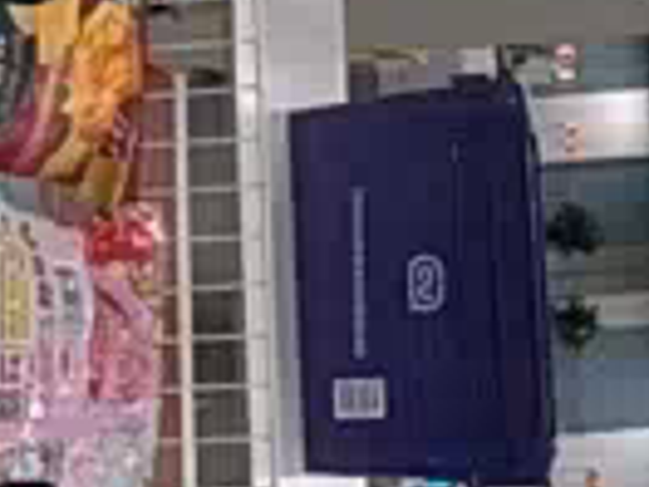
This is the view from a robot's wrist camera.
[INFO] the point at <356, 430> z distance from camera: 1.40 meters
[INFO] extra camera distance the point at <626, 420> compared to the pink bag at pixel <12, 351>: 7.72 meters
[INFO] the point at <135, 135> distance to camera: 0.53 meters
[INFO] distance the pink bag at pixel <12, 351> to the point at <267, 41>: 1.08 meters
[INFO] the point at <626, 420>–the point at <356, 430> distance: 7.18 meters
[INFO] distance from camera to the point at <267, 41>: 1.43 meters
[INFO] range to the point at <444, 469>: 1.36 meters
